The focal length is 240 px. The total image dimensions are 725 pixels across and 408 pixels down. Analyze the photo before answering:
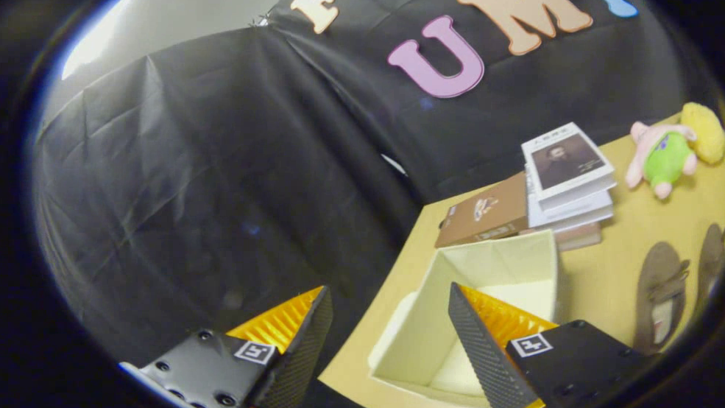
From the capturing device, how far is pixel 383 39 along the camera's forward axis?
71.8 centimetres

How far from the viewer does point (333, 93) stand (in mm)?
923

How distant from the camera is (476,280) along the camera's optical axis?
1.248ft

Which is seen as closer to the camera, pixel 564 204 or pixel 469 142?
pixel 564 204

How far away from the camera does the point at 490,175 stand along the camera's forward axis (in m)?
0.871

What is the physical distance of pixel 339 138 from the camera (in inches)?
35.15

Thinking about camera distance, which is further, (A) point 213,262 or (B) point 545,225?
(A) point 213,262

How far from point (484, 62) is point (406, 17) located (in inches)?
13.52

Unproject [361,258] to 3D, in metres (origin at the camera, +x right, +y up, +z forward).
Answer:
(-0.005, -0.201, 0.754)

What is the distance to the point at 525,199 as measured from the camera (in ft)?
1.390

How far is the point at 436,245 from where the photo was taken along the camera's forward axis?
575mm

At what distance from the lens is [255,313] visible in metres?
0.540

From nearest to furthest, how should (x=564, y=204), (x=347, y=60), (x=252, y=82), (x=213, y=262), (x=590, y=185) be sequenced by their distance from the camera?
(x=590, y=185), (x=564, y=204), (x=213, y=262), (x=252, y=82), (x=347, y=60)

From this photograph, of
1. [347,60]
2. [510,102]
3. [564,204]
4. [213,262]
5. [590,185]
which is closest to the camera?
[590,185]

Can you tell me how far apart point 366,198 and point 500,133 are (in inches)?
22.29

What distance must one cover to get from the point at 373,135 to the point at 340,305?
0.772m

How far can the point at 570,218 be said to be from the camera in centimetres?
31.1

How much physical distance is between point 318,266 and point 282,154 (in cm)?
40.7

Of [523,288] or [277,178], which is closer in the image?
[523,288]

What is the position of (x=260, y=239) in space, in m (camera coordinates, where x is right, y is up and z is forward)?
(-0.280, -0.112, 0.612)

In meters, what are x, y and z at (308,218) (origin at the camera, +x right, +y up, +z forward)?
(-0.164, -0.050, 0.710)

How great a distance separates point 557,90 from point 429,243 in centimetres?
70.9

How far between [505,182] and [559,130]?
0.801ft
